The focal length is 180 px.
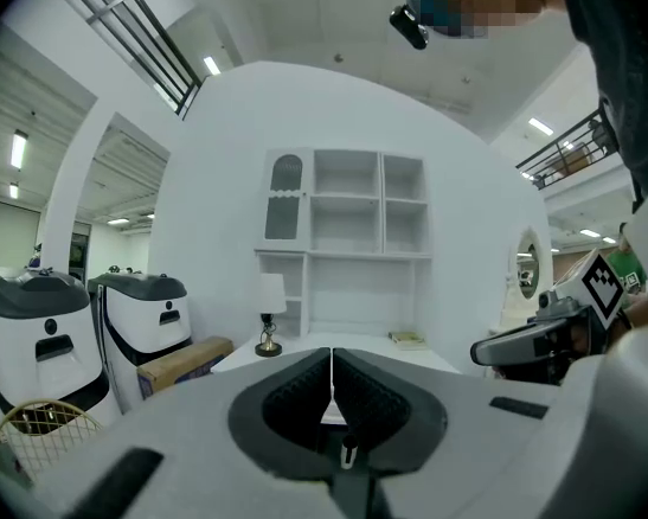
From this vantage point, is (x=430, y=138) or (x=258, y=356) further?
(x=430, y=138)

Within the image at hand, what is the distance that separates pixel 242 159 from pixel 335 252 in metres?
1.126

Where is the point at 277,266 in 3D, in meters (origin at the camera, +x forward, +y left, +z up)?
(1.152, 0.303, -0.042)

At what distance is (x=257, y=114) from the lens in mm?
1330

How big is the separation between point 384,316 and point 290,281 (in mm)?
649

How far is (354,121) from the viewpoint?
4.107ft

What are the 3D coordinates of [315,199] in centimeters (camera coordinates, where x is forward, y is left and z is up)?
(99.6, 4.8, 34.4)

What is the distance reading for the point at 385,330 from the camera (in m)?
1.079

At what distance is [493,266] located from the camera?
107.0cm

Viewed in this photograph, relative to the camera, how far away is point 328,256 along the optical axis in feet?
3.377

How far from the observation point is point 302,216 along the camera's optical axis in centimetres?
93.9

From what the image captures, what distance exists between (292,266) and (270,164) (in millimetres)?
649

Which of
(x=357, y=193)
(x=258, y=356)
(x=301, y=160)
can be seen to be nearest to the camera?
(x=258, y=356)

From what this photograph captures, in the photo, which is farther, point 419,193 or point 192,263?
point 192,263

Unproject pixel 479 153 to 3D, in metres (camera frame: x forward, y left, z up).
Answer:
(1.181, -1.418, 0.989)

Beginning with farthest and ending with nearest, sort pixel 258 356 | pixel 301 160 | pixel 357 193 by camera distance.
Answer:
pixel 357 193
pixel 301 160
pixel 258 356

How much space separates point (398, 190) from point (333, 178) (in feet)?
1.543

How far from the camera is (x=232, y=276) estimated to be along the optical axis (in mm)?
1171

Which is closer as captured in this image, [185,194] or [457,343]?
[457,343]

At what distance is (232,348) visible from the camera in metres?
1.062

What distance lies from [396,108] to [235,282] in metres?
1.971

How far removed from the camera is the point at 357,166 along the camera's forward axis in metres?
1.124

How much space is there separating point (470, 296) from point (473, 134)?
61.24 inches
